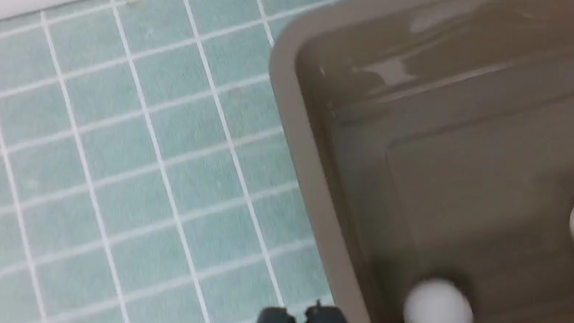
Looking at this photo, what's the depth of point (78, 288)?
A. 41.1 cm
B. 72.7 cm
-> A
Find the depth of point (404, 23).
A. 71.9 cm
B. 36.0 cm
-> B
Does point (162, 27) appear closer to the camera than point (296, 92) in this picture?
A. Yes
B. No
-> B
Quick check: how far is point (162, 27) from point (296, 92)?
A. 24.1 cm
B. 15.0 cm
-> B
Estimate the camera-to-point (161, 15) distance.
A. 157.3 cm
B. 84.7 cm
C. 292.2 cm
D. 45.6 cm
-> D
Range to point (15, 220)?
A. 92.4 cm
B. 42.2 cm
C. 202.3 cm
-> B
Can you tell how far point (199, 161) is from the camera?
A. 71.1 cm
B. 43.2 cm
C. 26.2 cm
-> B
